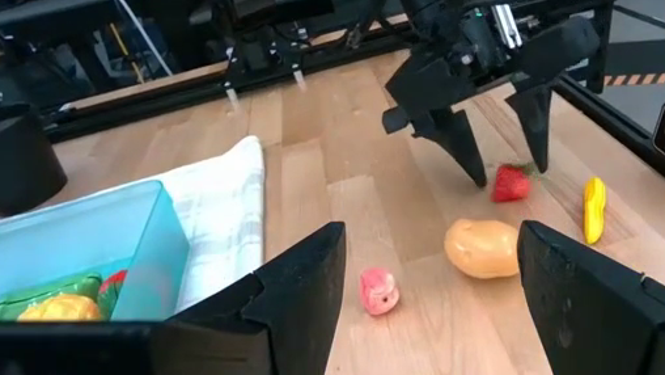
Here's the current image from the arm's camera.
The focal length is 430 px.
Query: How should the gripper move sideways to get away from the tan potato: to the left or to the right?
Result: left
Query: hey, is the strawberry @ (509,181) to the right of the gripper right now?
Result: yes
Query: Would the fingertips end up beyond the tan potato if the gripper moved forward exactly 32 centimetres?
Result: yes
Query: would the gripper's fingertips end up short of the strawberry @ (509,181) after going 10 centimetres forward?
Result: yes
